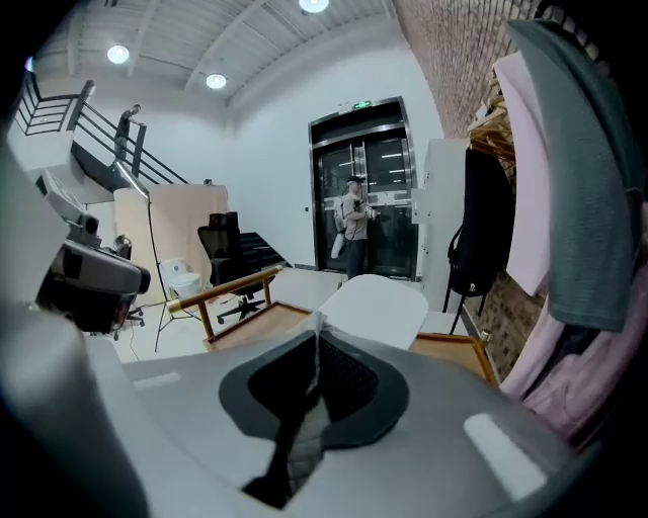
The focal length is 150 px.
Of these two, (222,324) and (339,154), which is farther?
(339,154)

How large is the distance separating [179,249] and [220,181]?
308.2 cm

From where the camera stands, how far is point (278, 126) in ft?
9.928

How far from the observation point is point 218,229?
1.449 metres

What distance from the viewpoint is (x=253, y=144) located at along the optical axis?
11.449ft

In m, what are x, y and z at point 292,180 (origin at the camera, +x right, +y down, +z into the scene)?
(-0.669, -1.709, 3.174)

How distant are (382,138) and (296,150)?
181.3 cm

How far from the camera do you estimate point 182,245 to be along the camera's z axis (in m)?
1.902

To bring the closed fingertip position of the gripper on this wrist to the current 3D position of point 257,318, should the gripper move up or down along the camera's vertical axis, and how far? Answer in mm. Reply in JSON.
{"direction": "down", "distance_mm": 152}

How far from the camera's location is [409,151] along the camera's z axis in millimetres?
2003

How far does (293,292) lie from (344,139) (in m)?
2.918

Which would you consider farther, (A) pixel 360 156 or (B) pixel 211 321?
(A) pixel 360 156

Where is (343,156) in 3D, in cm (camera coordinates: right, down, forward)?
(42.8, -200.6, 271.0)

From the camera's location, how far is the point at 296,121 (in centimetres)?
279.6

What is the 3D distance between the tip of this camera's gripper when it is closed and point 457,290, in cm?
113.2

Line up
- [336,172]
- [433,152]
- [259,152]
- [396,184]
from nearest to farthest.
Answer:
[433,152]
[396,184]
[336,172]
[259,152]

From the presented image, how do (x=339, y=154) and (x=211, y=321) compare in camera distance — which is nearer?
(x=211, y=321)

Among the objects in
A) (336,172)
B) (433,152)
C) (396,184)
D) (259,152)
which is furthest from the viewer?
(259,152)

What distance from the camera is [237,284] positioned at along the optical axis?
424 mm

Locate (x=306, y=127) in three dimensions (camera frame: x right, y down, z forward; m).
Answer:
(-0.344, -2.801, 2.733)

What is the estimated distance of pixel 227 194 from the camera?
2420mm

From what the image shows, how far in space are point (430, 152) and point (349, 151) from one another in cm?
181.3

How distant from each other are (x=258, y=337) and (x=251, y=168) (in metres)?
4.594

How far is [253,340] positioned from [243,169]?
490.8 centimetres

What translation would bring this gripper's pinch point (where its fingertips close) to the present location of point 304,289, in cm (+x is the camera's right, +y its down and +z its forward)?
(-28.2, 47.5, 232.4)

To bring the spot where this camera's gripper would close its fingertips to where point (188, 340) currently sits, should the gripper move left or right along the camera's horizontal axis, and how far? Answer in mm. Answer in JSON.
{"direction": "left", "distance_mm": 1304}

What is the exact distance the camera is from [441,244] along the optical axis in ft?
4.357
